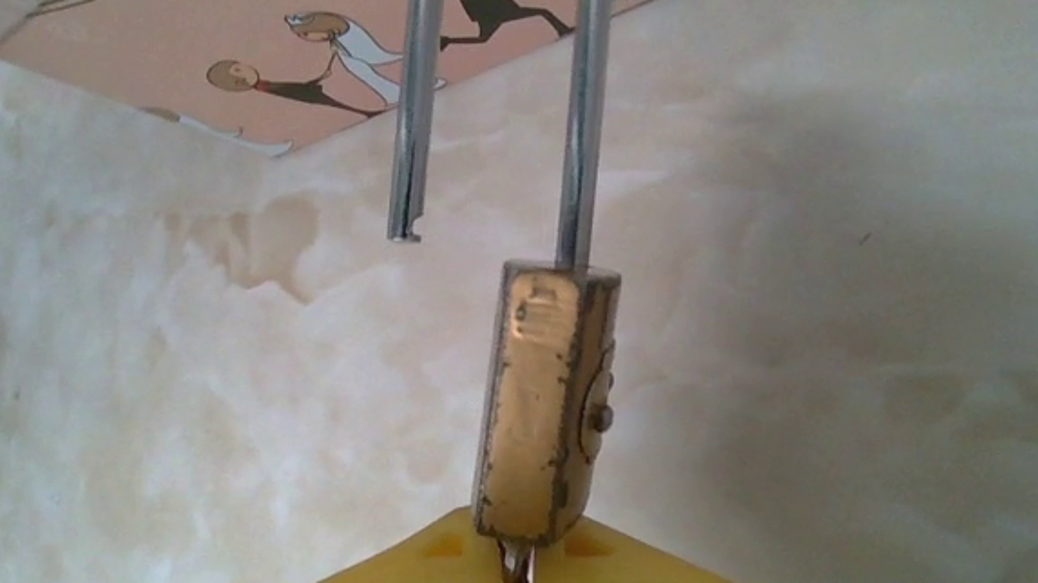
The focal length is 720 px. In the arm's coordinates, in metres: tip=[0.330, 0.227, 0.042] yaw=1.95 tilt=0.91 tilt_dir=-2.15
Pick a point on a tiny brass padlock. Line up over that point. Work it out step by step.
Tiny brass padlock: pixel (544, 402)
Going straight down, the gripper lands at: (622, 533)
Gap right in the image ≈ 0.020 m (measured in the arm's xy plane; from this camera angle, the point appears left of the landing spot)
Gap up in the image ≈ 0.017 m
Image right, in the arm's axes = (cos(yaw), sin(yaw)) = (cos(1.95), sin(1.95)) = (-0.370, 0.929)
Image up, in the arm's axes = (-sin(yaw), cos(yaw)) = (-0.929, -0.370)
Move = gap right · image right + gap up · image up = 0.020 · (-0.370, 0.929) + 0.017 · (-0.929, -0.370) = (-0.023, 0.012) m
Target = tip + move = (0.330, 0.227) + (-0.023, 0.012) = (0.307, 0.239) m
Length of the move = √((-0.023)² + 0.012²) = 0.026 m
Lined up before moving (within 0.02 m)? 0.026 ≥ 0.02, so no
